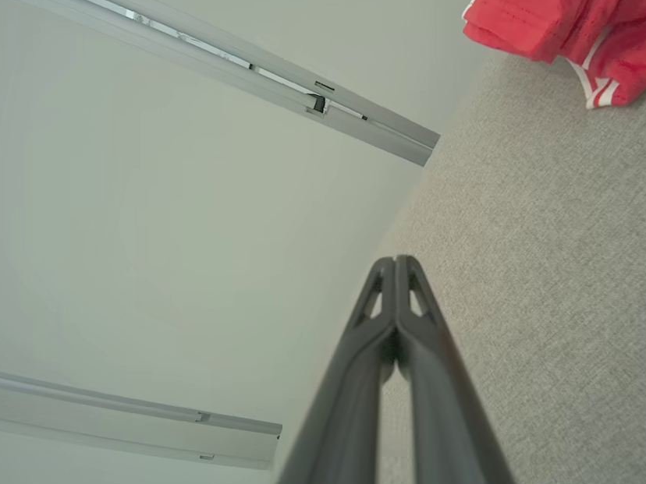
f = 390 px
Q1. From where the camera stands, is pixel column 465, row 245 or pixel column 146, row 213 closer?
A1. pixel column 465, row 245

Q2. Find the depth of pixel column 257, row 108. Measure in inches. Leave out the unit.
A2. 27

Q3. How far apart, point to point, are pixel column 465, row 245 and pixel column 62, row 452? Measure in inches. Leave out the unit.
A3. 44

